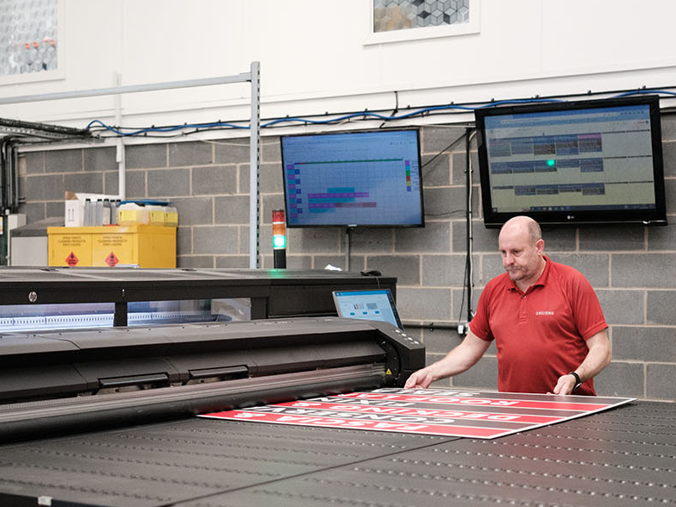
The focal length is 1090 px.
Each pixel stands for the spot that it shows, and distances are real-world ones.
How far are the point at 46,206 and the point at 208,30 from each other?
1801 mm

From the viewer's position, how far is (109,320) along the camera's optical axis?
10.1 feet

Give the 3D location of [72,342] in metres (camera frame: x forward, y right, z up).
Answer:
(2.49, -0.61, -0.21)

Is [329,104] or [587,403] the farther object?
[329,104]

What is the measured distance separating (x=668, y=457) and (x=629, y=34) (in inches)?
162

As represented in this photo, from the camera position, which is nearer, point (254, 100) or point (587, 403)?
point (587, 403)

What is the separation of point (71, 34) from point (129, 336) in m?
5.56

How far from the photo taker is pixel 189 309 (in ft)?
11.4

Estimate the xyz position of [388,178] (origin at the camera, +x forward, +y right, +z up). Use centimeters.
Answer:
(639, 29, 43)

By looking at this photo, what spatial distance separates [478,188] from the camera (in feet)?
20.5

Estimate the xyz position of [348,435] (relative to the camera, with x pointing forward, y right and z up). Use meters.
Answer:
(2.37, 0.02, -0.40)

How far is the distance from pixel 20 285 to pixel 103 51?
532cm

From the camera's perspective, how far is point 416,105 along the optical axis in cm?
645

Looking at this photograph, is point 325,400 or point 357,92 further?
point 357,92

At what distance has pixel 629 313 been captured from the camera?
229 inches

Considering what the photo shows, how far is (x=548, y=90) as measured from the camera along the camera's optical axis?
19.9 ft

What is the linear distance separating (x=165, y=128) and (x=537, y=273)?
12.1 feet

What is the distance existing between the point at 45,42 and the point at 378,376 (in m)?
5.35

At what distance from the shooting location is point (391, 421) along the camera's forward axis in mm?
2597

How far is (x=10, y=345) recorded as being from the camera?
2352 millimetres

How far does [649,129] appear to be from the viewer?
560cm

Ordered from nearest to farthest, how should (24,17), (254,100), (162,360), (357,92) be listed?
(162,360), (254,100), (357,92), (24,17)

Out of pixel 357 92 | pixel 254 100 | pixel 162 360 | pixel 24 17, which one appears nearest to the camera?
pixel 162 360
